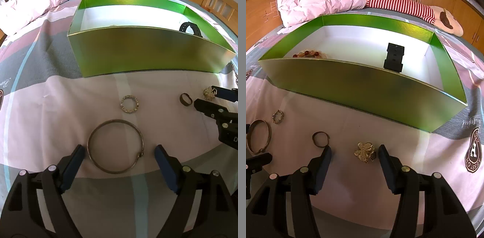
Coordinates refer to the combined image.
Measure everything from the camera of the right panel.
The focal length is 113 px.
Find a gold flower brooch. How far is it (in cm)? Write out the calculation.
Pixel: (365, 151)
Opposite edges: (354, 153), (375, 152)
Span in pixels = √((375 - 354)² + (153 - 152)²) = 21 px
True span ≈ 2.3 cm
Distance from the camera = focal length × true span / span in pixels = 113 × 2.3 / 21 = 12.4 cm
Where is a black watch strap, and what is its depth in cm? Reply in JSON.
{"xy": [393, 57], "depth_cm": 10.8}
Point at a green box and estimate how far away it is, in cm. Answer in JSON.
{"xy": [357, 86], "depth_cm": 10.3}
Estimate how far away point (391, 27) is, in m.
0.175
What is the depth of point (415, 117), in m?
0.112
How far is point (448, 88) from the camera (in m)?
0.100
